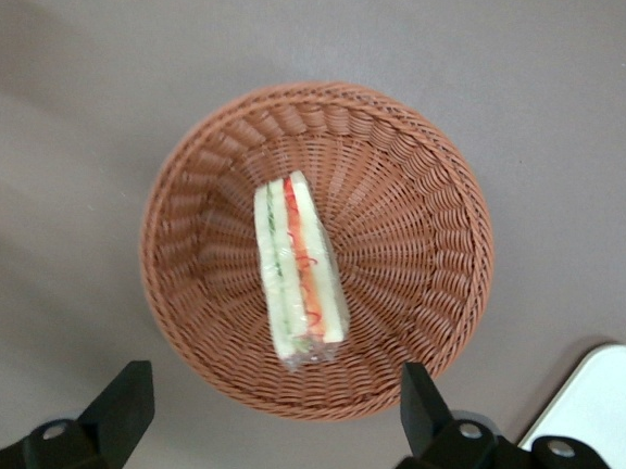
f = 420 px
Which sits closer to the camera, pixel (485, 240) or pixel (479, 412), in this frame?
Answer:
pixel (485, 240)
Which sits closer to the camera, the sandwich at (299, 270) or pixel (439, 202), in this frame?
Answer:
sandwich at (299, 270)
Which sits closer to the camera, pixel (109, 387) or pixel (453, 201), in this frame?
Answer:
pixel (109, 387)
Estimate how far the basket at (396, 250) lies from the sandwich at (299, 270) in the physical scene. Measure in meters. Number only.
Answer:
0.118
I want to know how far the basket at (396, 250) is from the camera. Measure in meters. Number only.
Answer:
0.386
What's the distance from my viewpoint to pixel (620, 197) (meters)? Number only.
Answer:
0.380
